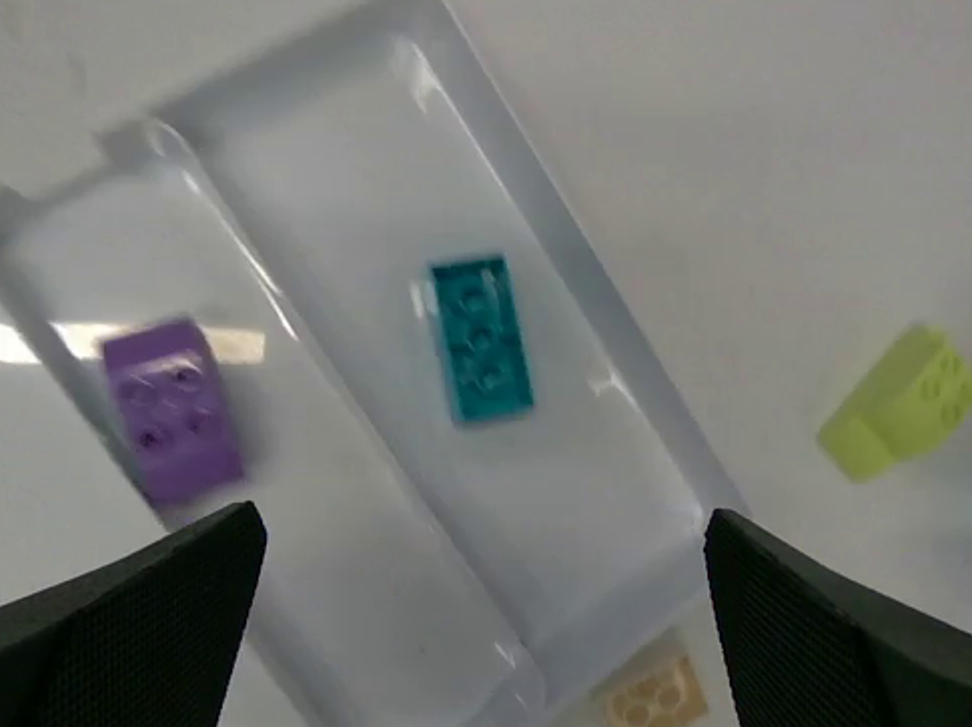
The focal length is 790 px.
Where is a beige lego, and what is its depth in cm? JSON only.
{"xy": [658, 701], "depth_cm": 35.5}
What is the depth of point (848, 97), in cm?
39.2
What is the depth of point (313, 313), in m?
0.32
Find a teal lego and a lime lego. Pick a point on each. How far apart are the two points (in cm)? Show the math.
Teal lego: at (481, 339), depth ≈ 31.7 cm
Lime lego: at (900, 401), depth ≈ 35.6 cm
Gap in the image plane ≈ 19.1 cm
Depth gap = 35.6 − 31.7 = 3.9 cm
Straight-line distance = √(gap in the image plane² + depth gap²) = √(19.1² + 3.9²) = 19.5 cm
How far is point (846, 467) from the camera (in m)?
0.39
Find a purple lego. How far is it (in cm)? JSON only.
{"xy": [175, 407], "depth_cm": 26.4}
